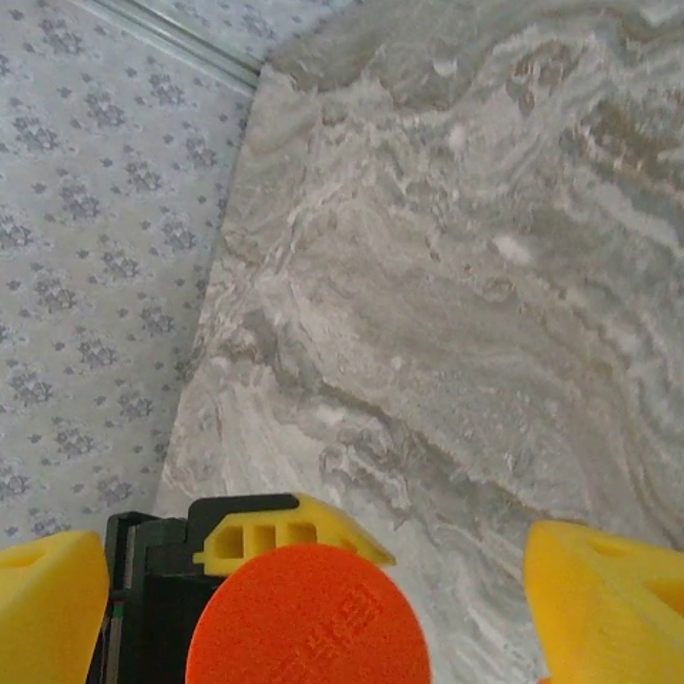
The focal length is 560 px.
(1) Which way is the round orange cap at column 308, row 627 from the fingertips, left or right, and how far in centimetres?
Solution: 0.1cm left
(2) I need the approach-axis distance from the fingertips to the round orange cap at column 308, row 627. Give it in centimetres.
Solution: approximately 0.9cm
